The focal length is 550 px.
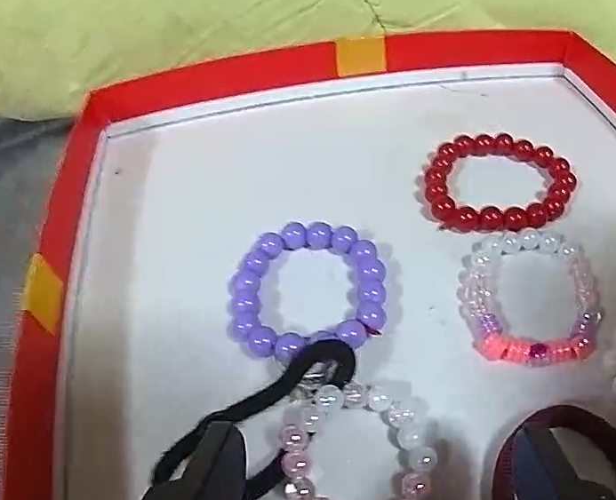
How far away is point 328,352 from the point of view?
0.15 meters

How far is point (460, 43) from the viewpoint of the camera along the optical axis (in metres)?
0.27

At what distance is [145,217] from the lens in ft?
0.74

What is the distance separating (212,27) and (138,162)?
3.03 inches

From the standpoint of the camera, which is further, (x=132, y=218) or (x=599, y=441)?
(x=132, y=218)

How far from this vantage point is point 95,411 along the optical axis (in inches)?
6.47

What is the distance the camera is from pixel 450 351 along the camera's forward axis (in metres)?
0.16

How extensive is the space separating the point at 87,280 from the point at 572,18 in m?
0.28

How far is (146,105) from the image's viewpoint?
0.27 meters

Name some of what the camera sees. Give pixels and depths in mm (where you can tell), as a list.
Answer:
- red bead bracelet (500, 146)
- black hair tie (285, 382)
- red-rimmed tray (54, 235): 194 mm
- pink-and-clear bracelet (411, 488)

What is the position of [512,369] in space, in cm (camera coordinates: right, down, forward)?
(6.3, 3.7, 15.7)

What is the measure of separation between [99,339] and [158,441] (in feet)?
0.16

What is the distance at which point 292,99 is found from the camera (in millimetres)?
273

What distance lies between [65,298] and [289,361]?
93mm

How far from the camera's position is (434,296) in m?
0.18

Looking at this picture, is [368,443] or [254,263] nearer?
[368,443]

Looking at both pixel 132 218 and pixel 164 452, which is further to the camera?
pixel 132 218

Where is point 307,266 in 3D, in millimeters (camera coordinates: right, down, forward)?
(0, 6, 195)
